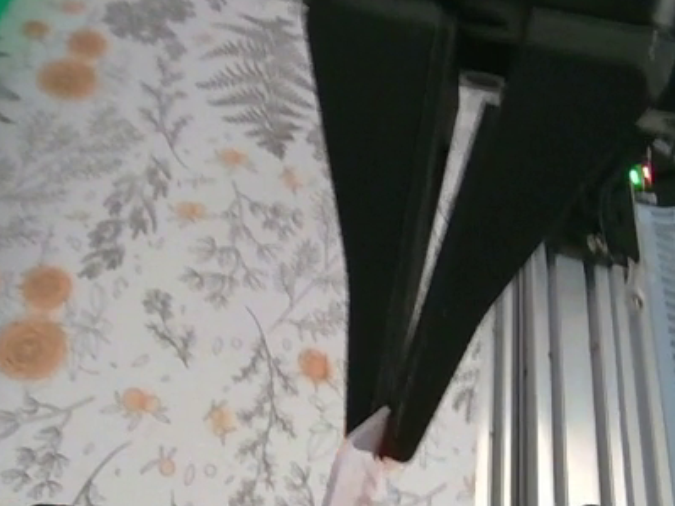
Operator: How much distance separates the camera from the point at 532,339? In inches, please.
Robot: Its depth is about 19.3 inches.
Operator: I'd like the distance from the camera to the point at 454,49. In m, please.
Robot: Maybe 0.110 meters.
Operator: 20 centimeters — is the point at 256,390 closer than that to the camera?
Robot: No.
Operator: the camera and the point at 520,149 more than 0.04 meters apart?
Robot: Yes.
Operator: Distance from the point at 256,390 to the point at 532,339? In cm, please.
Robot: Best guess: 19.1 centimeters.
